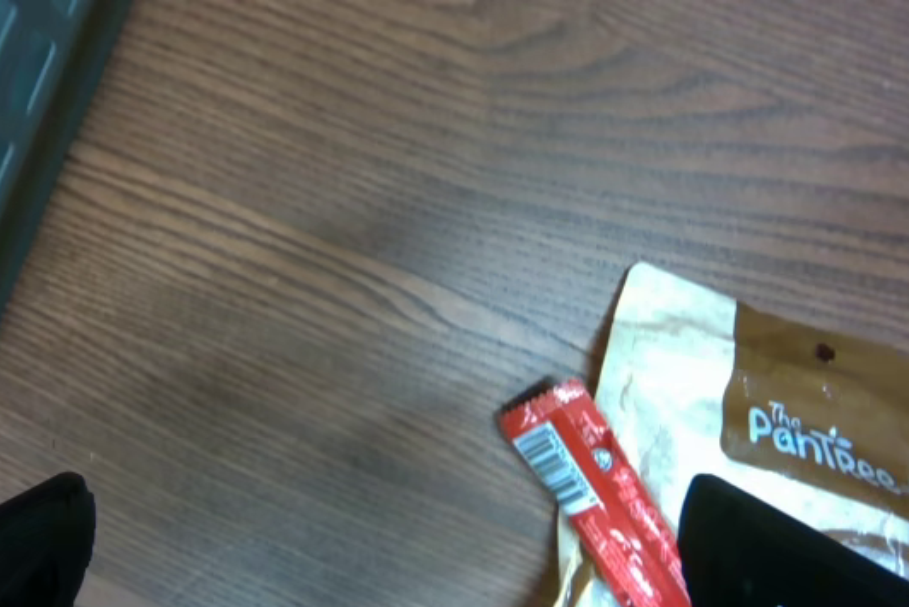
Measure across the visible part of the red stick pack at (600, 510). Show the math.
Real span ≈ 2.9 cm
Opposite edges: (572, 528), (642, 486)
Span in the image = √((642 - 572)² + (528 - 486)²) = 82 px
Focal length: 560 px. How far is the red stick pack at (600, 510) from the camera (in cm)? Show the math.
Depth = focal length · real span / span in the image = 560 · 2.9 / 82 = 19.8 cm
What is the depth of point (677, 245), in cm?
22.2
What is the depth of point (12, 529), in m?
0.071
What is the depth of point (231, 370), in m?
0.224
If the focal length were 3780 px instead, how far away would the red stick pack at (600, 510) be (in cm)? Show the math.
Depth = focal length · real span / span in the image = 3780 · 2.9 / 82 = 133.7 cm
